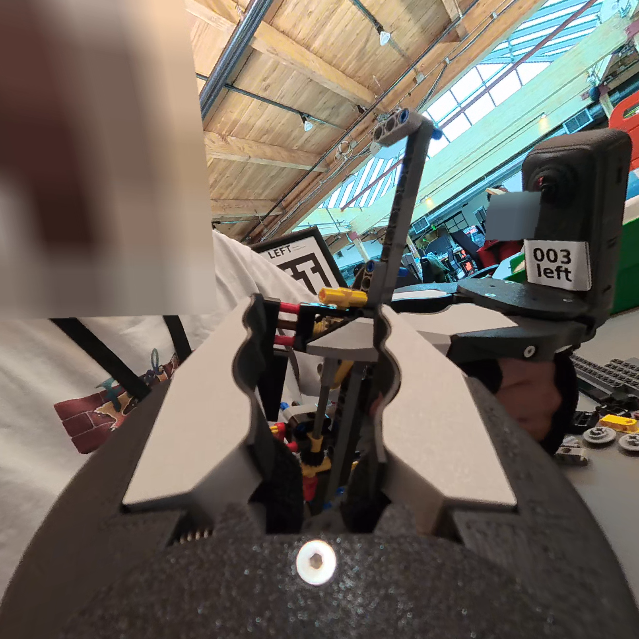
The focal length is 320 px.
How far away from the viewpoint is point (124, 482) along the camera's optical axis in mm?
63

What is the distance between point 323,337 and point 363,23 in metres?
4.718

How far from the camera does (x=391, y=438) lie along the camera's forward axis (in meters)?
0.072

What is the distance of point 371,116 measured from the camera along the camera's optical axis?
4.975m

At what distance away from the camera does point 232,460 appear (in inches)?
2.65

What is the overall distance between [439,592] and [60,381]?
0.343 meters

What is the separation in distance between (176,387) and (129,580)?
0.049 meters

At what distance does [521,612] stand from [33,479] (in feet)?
1.083

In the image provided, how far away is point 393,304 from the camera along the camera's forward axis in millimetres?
183

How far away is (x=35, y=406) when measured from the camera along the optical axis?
0.264 metres

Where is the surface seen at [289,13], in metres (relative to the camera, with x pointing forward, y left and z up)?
(3.133, 0.267, 2.752)

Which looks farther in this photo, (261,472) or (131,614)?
(261,472)

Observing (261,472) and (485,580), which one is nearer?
(485,580)

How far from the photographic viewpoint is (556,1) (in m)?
4.863

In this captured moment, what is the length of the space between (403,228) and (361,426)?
0.356ft

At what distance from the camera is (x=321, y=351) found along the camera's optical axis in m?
0.146

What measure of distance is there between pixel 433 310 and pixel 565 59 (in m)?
7.424

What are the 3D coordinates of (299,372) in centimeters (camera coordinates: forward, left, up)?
(46.5, 2.9, -8.1)

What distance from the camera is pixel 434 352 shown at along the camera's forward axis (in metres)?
0.102

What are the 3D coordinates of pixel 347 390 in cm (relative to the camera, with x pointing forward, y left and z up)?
(16.7, -1.5, -3.9)
